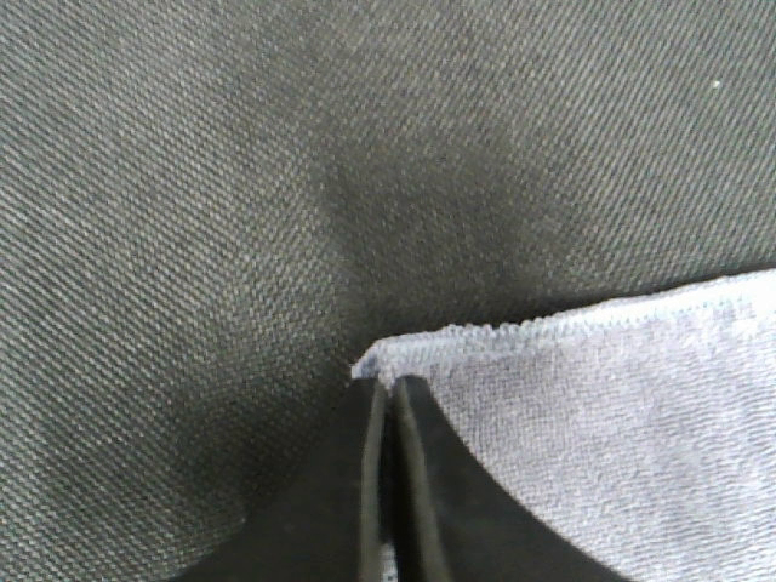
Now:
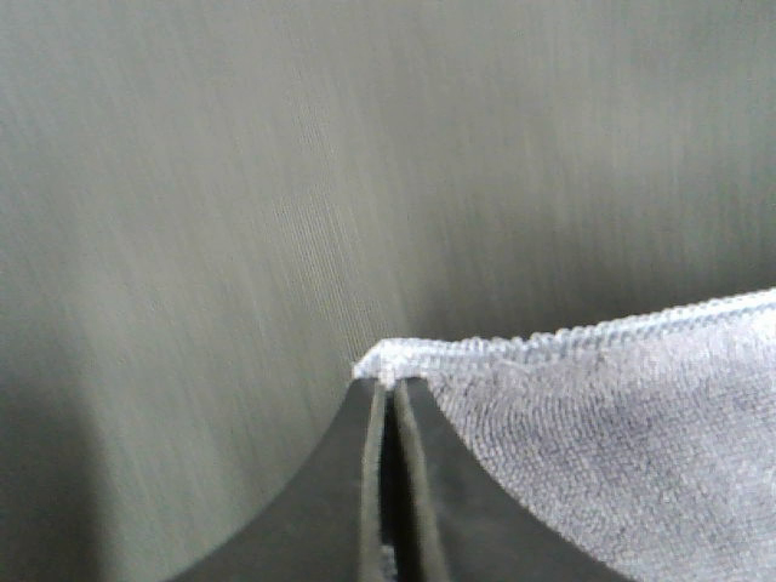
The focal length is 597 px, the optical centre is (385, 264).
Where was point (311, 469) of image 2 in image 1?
on the gripper
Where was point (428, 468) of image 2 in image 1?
on the gripper
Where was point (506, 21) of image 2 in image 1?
out of view
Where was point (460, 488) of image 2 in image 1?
on the gripper
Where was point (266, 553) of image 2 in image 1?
on the gripper
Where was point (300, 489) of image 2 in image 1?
on the gripper
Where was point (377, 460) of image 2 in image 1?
on the gripper
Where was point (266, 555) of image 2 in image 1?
on the gripper
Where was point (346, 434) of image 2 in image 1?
on the gripper
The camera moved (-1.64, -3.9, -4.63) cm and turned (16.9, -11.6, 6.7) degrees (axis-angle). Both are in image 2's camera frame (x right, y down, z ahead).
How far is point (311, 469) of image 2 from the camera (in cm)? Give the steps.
Same point in image 1: it moves with the camera, so can't triangulate
Estimated depth ≈ 8.3 cm
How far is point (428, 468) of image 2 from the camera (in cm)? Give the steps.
Same point in image 1: it moves with the camera, so can't triangulate
Estimated depth ≈ 8.3 cm
